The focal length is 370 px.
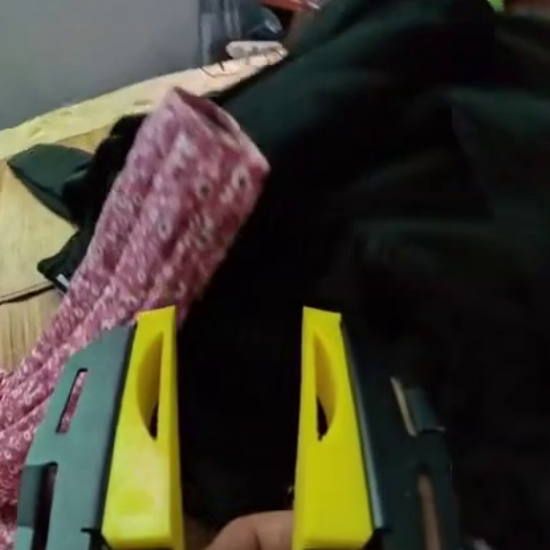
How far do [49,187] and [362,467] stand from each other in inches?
33.48

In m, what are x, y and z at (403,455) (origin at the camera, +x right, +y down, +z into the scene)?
(0.029, 0.038, 0.071)

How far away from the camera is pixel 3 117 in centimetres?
139.5

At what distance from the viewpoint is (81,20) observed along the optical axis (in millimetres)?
1392

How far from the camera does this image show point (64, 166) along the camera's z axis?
0.775 m

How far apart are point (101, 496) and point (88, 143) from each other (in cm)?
102.8

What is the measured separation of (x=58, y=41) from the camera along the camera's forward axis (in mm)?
1384

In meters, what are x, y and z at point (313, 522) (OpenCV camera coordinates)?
(0.008, 0.044, 0.057)

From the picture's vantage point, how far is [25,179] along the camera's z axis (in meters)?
0.756

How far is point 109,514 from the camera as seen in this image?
5.4 cm

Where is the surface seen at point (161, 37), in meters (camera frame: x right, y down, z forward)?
(-0.552, -1.245, 1.663)

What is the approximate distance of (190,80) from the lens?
120.5cm

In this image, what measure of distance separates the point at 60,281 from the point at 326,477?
1.828ft

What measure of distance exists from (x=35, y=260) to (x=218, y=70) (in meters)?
1.021

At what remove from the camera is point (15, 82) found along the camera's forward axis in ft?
4.434

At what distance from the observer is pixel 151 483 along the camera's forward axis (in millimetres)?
61
